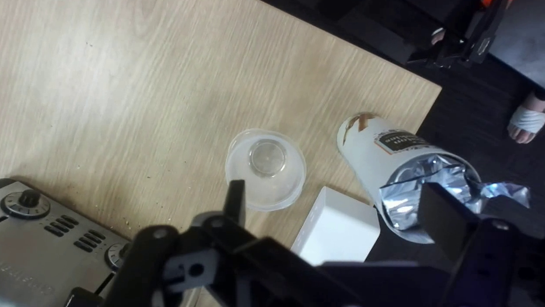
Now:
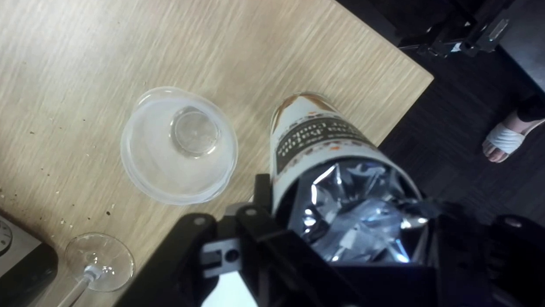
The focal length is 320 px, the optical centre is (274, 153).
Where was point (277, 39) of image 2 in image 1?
[319, 80]
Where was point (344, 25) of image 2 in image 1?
[366, 62]
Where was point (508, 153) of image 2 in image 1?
[534, 133]
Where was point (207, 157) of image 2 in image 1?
[279, 175]
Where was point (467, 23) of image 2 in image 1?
[460, 40]
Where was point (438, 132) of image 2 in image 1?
[461, 124]
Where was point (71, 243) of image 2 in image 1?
hidden
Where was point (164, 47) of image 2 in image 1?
[238, 100]
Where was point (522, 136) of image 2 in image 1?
[544, 114]
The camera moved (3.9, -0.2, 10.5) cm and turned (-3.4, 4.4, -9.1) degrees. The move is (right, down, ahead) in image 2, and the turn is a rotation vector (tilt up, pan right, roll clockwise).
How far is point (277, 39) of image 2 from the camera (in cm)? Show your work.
Match in image 1: (319, 80)
Lens distortion: small
Corrected for the turn = (319, 80) rotated by (3.4, -4.4, 9.1) degrees = (307, 67)
Parallax in x = 307 - 277 = 30 px
Pixels from centre = 307 - 274 = 33 px
Depth = (focal length * move right - pixels from centre * move ahead) / parallax = (320 * 3.9 - 33 * 10.5) / 30 = (1248 - 346.5) / 30 = 901.5 / 30 = 30.1 cm
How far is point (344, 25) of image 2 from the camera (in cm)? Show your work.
Match in image 1: (366, 62)
Lens distortion: small
Corrected for the turn = (366, 62) rotated by (3.4, -4.4, 9.1) degrees = (356, 57)
Parallax in y = 57 - 25 = 32 px
Pixels from centre = 57 - 153 = -96 px
Depth = (focal length * move down - pixels from centre * move ahead) / parallax = (320 * (-0.2) - (-96) * 10.5) / 32 = (-64 - (-1008)) / 32 = 944 / 32 = 29.5 cm
